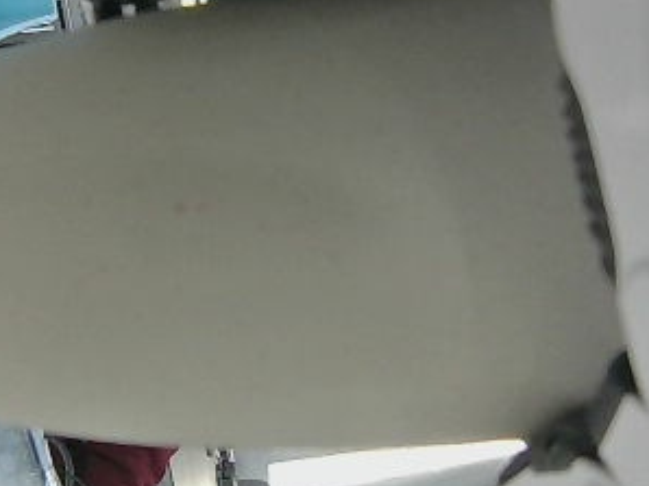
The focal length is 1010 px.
Query: Judging from the image, how far is the cup at pixel (255, 208) from the point at (258, 99)? Round it.
Result: 0.01 m
Query: Depth reading at the cup at pixel (255, 208)?
a. 0.11 m b. 0.18 m
Result: a
Query: Find out if the point at (560, 478) is farther than 0.24 m from the camera
a. No b. Yes
Result: a
Query: Estimate how far from the lens the point at (221, 238) is.
a. 0.19 m b. 0.11 m c. 0.36 m d. 0.66 m
Result: b
